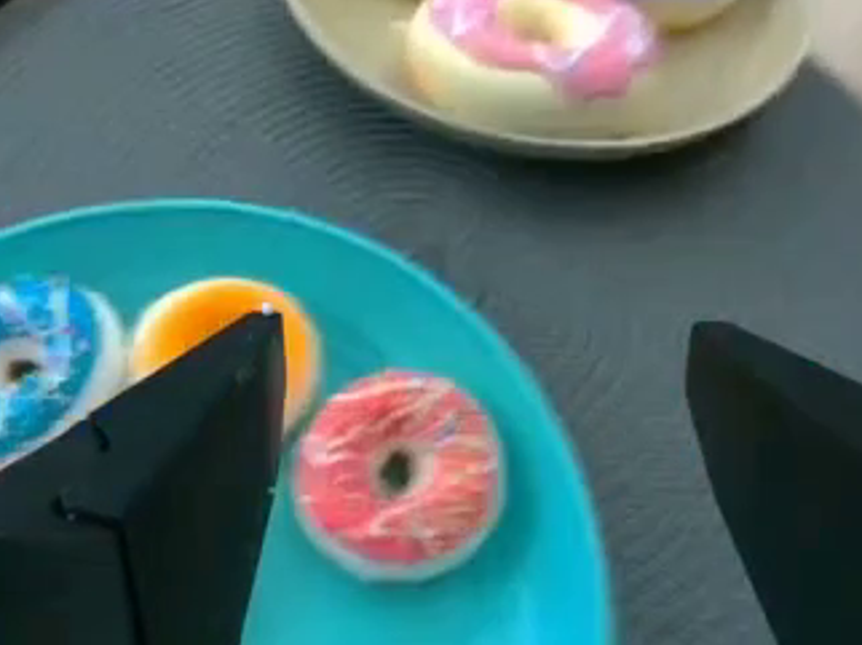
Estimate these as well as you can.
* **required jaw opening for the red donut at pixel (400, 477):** 46 mm
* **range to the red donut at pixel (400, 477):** 199 mm
